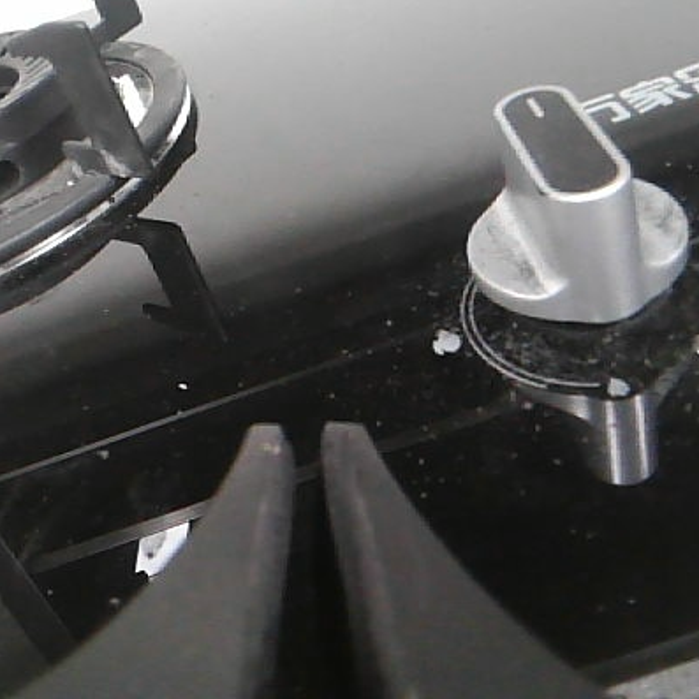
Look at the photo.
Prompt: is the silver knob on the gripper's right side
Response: yes

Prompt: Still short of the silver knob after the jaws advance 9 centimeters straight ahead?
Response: no

